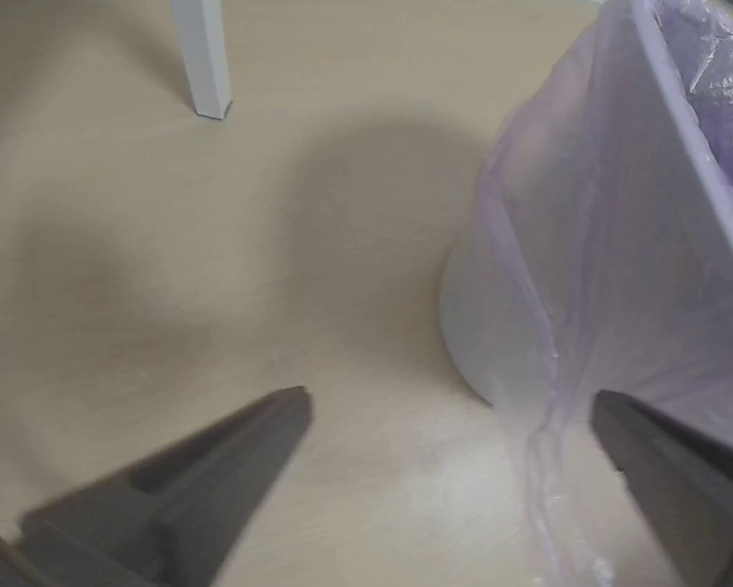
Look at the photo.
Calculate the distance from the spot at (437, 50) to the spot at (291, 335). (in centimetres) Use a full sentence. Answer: The direct distance between the spot at (437, 50) and the spot at (291, 335) works out to 34.8 centimetres.
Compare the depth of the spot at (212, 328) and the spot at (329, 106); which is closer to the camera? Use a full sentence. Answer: Between the spot at (212, 328) and the spot at (329, 106), the one more in the foreground is the spot at (212, 328).
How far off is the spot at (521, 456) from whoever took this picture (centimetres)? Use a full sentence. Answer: The camera is separated from the spot at (521, 456) by 27.2 centimetres.
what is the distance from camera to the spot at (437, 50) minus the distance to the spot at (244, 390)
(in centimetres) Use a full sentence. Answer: The distance from the camera to the spot at (437, 50) exceeds that to the spot at (244, 390) by 10.8 centimetres.
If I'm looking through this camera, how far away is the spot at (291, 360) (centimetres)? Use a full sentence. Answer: From the viewpoint of this photo, the spot at (291, 360) is 26.4 centimetres away.
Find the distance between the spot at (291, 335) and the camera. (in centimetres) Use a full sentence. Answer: Judging by eye, the spot at (291, 335) is 26.7 centimetres from the camera.
